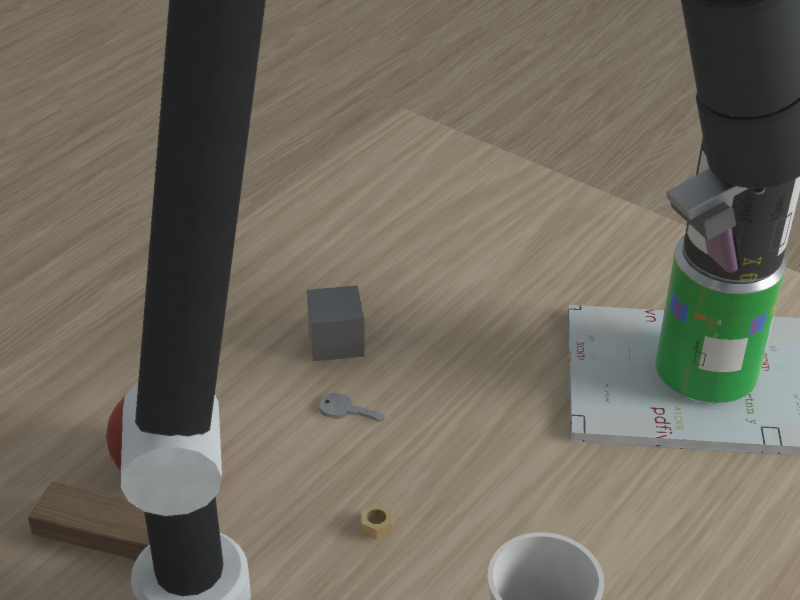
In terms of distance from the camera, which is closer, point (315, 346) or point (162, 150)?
point (162, 150)

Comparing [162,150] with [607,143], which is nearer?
[162,150]

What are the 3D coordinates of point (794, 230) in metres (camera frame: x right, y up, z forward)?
(0.768, 0.135, 2.643)

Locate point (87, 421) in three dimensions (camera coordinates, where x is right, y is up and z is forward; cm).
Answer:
(-22.1, -8.6, 95.9)

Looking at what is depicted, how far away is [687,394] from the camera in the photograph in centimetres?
96.1

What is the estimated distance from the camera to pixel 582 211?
1.156 meters

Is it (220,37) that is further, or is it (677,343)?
(677,343)

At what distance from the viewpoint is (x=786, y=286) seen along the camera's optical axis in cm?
108.1

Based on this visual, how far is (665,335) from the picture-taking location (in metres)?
0.957

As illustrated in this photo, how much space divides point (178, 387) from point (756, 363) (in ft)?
1.454

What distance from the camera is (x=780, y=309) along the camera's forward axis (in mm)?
1059

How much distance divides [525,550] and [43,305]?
1.819 metres

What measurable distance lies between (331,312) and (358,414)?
0.080 meters

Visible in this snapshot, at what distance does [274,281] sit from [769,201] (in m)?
0.407

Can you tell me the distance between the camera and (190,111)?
0.592 meters

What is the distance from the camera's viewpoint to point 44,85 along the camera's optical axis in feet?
9.949

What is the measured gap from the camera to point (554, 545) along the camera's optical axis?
784 mm

